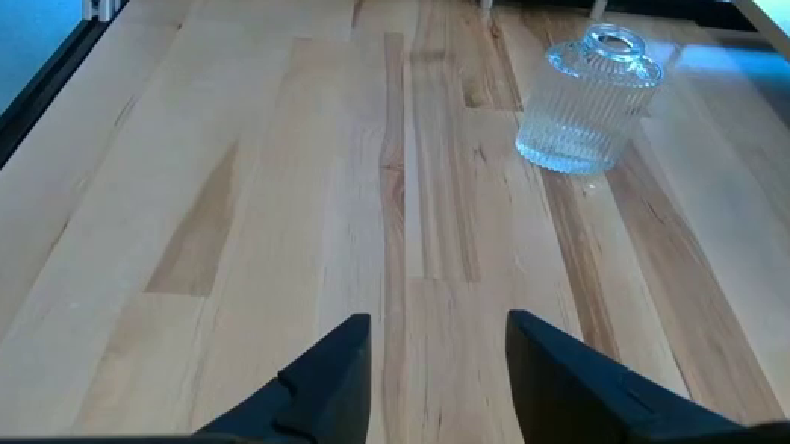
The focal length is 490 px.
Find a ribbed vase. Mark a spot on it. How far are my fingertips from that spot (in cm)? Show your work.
Where the fingertips would meet: pixel (441, 332), depth ≈ 10.9 cm
Ribbed vase: pixel (589, 99), depth ≈ 28.1 cm
Forward = object depth − fingertip depth = 28.1 − 10.9 = 17.2 cm
Right of the fingertips ≈ 10.2 cm
Down from the fingertips ≈ -10.4 cm
Straight-line distance = √(forward² + right² + down²) = √(17.2² + 10.2² + (-10.4)²) = 22.5 cm
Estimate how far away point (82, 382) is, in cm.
20.2
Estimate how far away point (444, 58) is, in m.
0.392
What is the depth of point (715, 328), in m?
0.252
